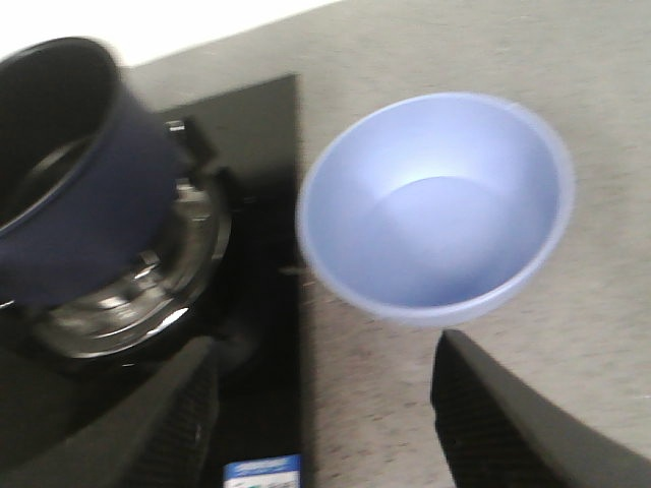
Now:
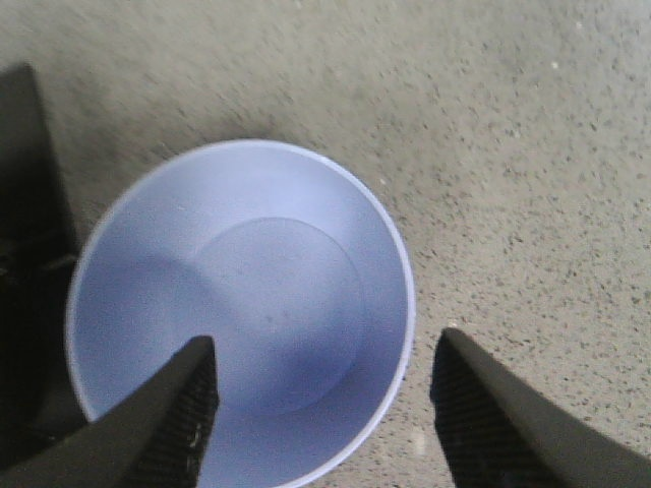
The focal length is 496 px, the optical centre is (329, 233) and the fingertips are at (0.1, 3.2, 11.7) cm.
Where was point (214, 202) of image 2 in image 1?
[409, 150]
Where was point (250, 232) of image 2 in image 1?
[431, 184]
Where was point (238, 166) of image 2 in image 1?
[436, 116]
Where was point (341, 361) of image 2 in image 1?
[488, 287]
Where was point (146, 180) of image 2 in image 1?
[363, 120]
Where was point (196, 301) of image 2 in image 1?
[379, 230]
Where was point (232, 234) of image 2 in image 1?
[416, 185]
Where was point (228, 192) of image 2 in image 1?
[421, 146]
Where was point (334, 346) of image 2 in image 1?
[484, 276]
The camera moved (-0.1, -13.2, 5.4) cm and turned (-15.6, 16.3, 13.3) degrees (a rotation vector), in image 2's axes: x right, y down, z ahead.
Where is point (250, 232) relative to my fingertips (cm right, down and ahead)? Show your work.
Match in image 1: (431, 184)
Lens distortion: small
Corrected for the turn = (431, 184) rotated by (15.6, -16.3, -13.3) degrees = (260, 35)
Shift in y = 35 - 232 = -197 px
Pixels from centre = 35 - 233 = -198 px
Depth = (focal length · move down - pixels from centre · move ahead) / shift = (496 · (-13.2) - (-198) · 5.4) / (-197) = (-6547.2 - (-1069.2)) / (-197) = -5478 / (-197) = 27.8 cm
Right of the camera = (x - centre x) · depth / focal length = (250 - 329) · 27.8 / 496 = -4.4 cm
Down from the camera = (y - centre y) · depth / focal length = (232 - 233) · 27.8 / 496 = -0.1 cm
Offset = (right, down, depth) - fingertips = (-4.4, -0.1, 27.8) - (0.1, 3.2, 11.7) = (-4.5, -3.3, 16.1) cm
Is that point where the fingertips would close? no
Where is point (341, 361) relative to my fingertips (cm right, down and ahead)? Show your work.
Match in image 1: (488, 287)
Lens distortion: small
Corrected for the turn = (488, 287) rotated by (15.6, -16.3, -13.3) degrees = (336, 131)
Shift in y = 131 - 361 = -230 px
Pixels from centre = 131 - 233 = -102 px
Depth = (focal length · move down - pixels from centre · move ahead) / shift = (496 · (-13.2) - (-102) · 5.4) / (-230) = (-6547.2 - (-550.8)) / (-230) = -5996.4 / (-230) = 26.1 cm
Right of the camera = (x - centre x) · depth / focal length = (341 - 329) · 26.1 / 496 = 0.6 cm
Down from the camera = (y - centre y) · depth / focal length = (361 - 233) · 26.1 / 496 = 6.7 cm
Offset = (right, down, depth) - fingertips = (0.6, 6.7, 26.1) - (0.1, 3.2, 11.7) = (0.5, 3.5, 14.4) cm
Is that point where the fingertips would close? no
